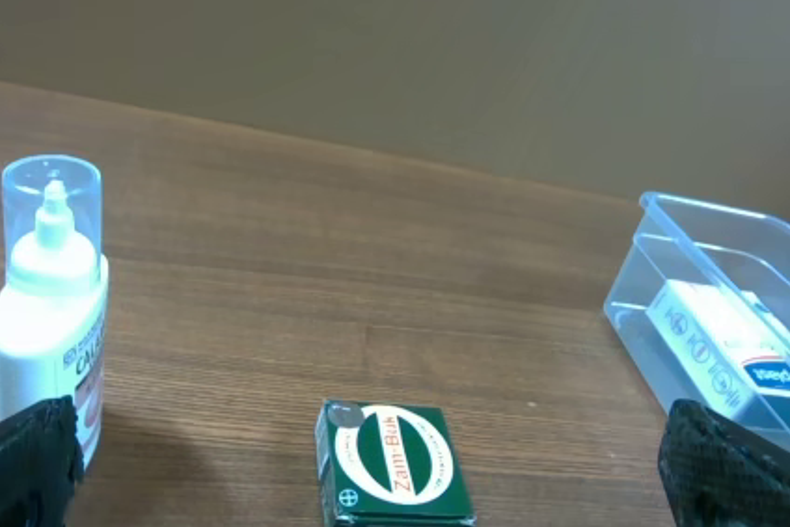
Operator: What's the left-right and up-down distance between where the gripper is pointing and the small green Zam-Buk box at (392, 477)? Answer in a sentence.
Robot: Aiming the tool tip at the small green Zam-Buk box without moving forward requires 0.8 centimetres to the right and 14.3 centimetres down.
Operator: Forward gap along the gripper's axis between gripper tips and the small green Zam-Buk box? Answer in a sentence.
Robot: In the pointing direction, the distance still to close between the jaws and the small green Zam-Buk box is 11.2 centimetres.
